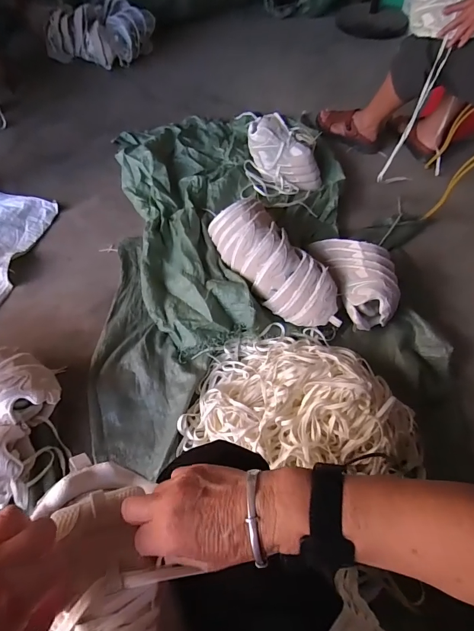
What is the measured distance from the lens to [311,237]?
1114 millimetres

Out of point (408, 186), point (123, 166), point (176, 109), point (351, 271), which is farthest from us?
point (176, 109)

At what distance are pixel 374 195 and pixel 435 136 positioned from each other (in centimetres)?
32.9

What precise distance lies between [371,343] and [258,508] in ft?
2.680

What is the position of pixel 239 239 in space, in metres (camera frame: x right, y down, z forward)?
(0.005, -0.192, 0.932)

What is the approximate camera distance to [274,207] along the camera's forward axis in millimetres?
1198

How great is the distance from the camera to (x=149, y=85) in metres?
1.772

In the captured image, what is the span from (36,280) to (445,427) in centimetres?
113.2

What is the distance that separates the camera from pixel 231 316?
920 mm

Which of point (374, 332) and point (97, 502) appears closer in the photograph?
point (97, 502)

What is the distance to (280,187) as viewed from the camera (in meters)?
1.269

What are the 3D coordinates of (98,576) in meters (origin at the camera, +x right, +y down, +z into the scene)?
(-0.111, 0.209, 0.297)

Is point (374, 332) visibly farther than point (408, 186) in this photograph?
No

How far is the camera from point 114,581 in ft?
0.985

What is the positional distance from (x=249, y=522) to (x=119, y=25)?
206.3 cm

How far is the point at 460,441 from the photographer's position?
85.7 centimetres

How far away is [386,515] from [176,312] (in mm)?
716

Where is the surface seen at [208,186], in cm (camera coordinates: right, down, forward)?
(-9.3, -41.8, 120.1)

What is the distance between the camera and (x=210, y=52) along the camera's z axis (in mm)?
1814

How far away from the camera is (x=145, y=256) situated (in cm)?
100.1

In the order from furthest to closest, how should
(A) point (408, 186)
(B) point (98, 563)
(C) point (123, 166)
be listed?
(A) point (408, 186), (C) point (123, 166), (B) point (98, 563)

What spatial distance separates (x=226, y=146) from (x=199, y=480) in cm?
131.1

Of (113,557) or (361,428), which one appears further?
(361,428)
